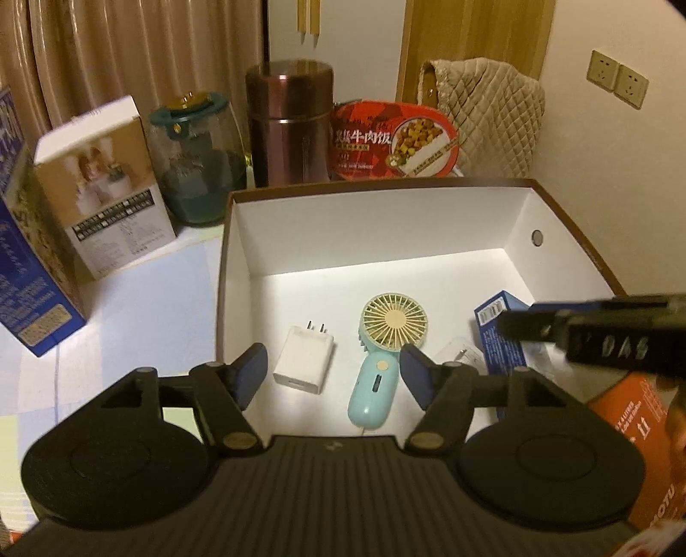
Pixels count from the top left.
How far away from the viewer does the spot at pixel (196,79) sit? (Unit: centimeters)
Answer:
95 cm
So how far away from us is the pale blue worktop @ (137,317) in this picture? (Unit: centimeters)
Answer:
31 cm
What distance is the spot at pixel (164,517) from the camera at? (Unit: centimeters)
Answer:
4 cm
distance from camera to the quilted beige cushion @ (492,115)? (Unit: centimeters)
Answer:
55 cm
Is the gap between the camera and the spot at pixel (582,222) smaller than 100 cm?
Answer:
yep
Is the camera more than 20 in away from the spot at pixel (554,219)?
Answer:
nope
